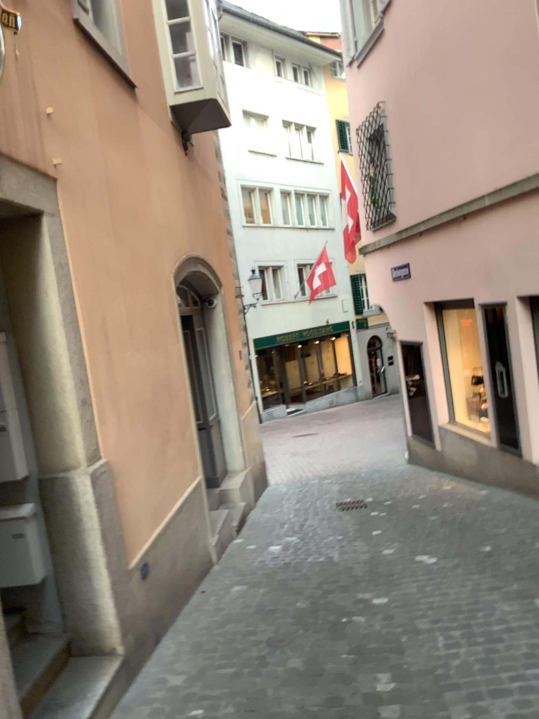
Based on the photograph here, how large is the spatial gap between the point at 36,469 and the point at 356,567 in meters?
2.70

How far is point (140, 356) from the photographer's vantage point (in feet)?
13.8

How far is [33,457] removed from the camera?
129 inches

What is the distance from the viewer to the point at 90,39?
403 cm

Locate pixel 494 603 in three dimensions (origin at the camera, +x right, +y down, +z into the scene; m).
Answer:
(1.42, 1.56, 3.74)

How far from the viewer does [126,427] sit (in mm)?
3785

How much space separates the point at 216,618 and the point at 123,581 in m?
0.93

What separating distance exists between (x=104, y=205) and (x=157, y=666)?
9.37 feet

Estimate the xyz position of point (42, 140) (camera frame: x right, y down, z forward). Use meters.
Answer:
(-1.18, -1.12, 3.06)

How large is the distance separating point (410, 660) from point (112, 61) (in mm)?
4505

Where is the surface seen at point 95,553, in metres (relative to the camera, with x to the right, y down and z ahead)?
(-0.94, 1.06, 3.19)

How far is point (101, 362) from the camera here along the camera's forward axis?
11.6ft

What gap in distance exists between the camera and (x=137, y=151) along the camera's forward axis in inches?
187

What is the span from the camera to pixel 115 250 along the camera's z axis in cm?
397

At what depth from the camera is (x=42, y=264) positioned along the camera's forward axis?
309 centimetres

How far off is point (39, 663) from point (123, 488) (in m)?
1.03

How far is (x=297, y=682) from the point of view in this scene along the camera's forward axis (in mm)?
3041
